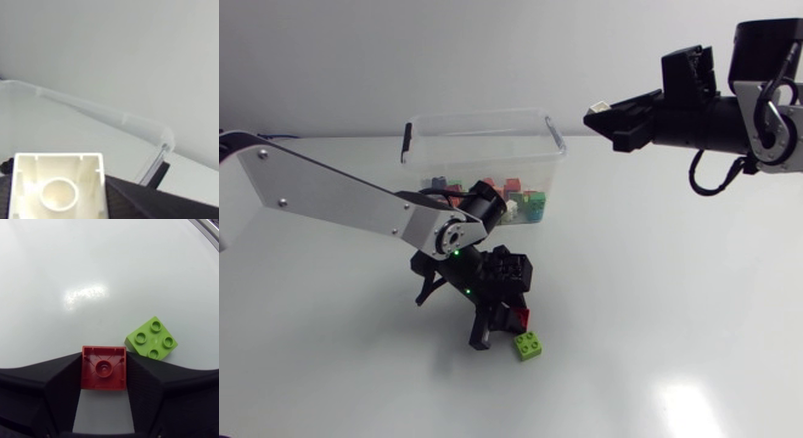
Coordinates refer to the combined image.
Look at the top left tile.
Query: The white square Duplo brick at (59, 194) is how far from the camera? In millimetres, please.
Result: 98 mm.
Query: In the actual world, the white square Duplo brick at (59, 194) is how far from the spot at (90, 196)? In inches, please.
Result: 0.4 in.
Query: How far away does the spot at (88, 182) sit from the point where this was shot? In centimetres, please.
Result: 10.3 cm.
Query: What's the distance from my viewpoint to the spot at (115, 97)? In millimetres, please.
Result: 684 mm.
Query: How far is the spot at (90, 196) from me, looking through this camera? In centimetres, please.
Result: 9.8 cm.
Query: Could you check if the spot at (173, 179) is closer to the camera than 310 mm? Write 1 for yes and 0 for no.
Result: 0
